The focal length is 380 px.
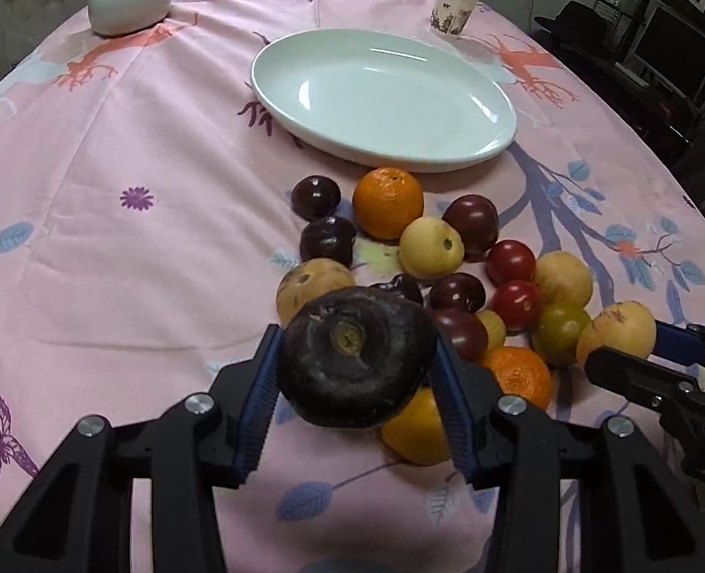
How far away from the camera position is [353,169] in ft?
0.92

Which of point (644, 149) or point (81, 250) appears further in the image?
point (644, 149)

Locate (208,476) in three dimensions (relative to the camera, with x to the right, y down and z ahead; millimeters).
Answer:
(-31, 42, 71)

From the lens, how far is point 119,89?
302 mm

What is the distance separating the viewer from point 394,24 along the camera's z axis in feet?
1.61

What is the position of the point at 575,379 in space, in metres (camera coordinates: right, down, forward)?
(0.137, 0.062, 0.202)

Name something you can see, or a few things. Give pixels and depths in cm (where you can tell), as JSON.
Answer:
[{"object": "dark round fruit", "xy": [354, 356], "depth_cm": 10.9}, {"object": "white plate", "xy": [496, 133]}]

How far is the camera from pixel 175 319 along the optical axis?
0.19m

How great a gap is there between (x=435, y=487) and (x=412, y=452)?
0.075 feet

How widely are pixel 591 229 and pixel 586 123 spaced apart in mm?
212

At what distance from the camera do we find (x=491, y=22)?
0.57 metres

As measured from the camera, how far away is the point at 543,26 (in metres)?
1.04

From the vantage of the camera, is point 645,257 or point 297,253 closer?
point 297,253

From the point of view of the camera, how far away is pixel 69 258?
19.7cm

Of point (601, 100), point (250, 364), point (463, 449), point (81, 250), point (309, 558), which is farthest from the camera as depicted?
point (601, 100)

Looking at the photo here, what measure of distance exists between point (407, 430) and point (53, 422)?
7.02 inches

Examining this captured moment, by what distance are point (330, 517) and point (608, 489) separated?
121mm

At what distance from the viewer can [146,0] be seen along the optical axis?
0.37m
